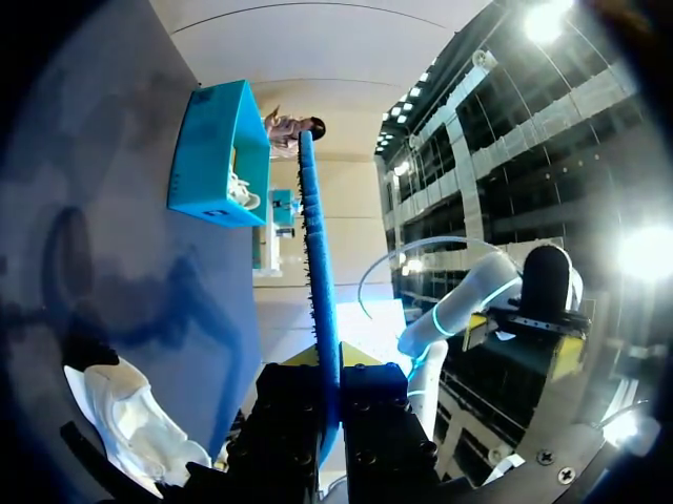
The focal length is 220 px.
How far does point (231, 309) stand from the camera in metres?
0.703

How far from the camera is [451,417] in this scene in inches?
149.07

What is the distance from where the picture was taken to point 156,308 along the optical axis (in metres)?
0.300

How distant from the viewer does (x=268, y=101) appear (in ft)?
5.151

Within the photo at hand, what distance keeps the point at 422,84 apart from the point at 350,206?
3762 millimetres

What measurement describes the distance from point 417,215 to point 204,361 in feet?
18.934

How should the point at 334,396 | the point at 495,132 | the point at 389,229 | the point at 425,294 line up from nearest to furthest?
1. the point at 334,396
2. the point at 495,132
3. the point at 425,294
4. the point at 389,229

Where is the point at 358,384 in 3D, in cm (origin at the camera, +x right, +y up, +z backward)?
(0.9, -4.6, -7.1)

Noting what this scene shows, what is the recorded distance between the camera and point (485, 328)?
17.7 cm

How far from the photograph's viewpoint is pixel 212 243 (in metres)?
0.572

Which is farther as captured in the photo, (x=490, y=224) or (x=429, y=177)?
(x=429, y=177)

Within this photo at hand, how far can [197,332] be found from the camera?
44.4 cm

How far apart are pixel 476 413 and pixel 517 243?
360.8 centimetres

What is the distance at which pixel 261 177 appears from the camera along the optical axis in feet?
2.284

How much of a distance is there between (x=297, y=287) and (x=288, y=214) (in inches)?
31.29

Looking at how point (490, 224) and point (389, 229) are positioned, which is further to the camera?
point (389, 229)

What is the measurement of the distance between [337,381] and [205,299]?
56.1cm

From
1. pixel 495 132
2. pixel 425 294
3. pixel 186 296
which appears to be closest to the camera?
pixel 186 296

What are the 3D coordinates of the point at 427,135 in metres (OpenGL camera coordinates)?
(2.305, 3.009, -4.574)

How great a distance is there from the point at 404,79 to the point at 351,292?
6.927 ft

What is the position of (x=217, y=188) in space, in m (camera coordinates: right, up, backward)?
(-0.211, 0.124, -0.347)

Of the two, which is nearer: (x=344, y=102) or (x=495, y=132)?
(x=344, y=102)

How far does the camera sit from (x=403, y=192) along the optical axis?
598.0 centimetres
